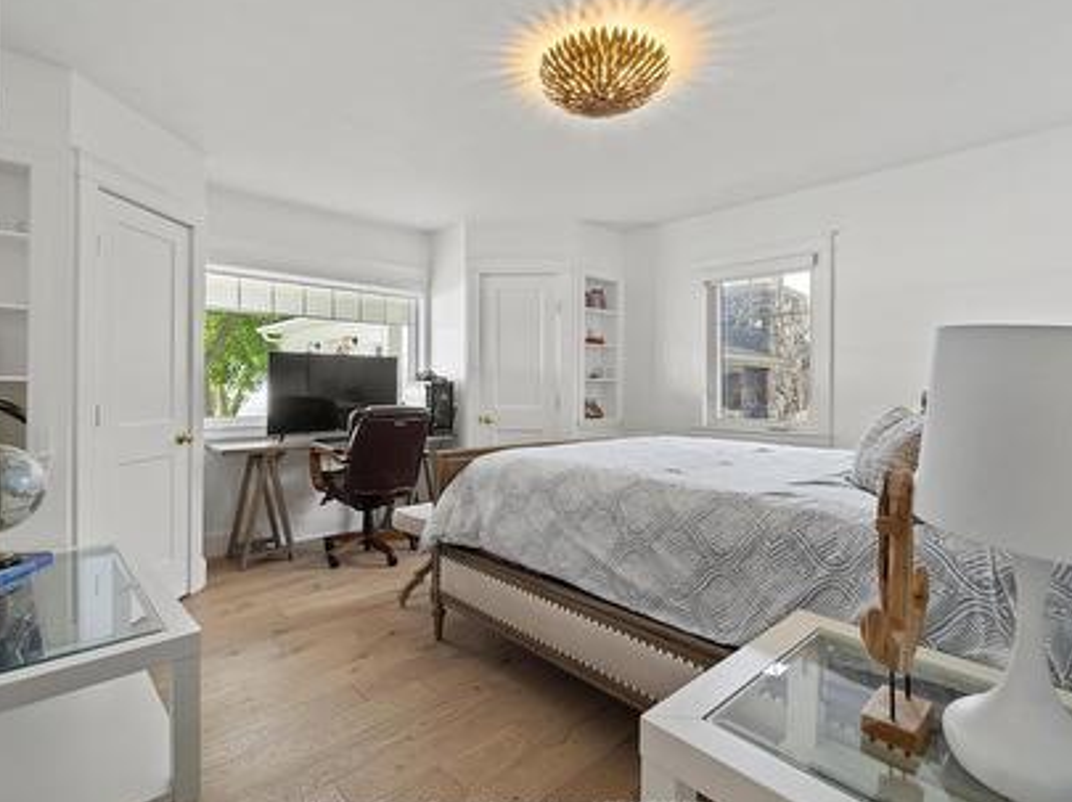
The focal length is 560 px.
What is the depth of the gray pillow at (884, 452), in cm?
167.2
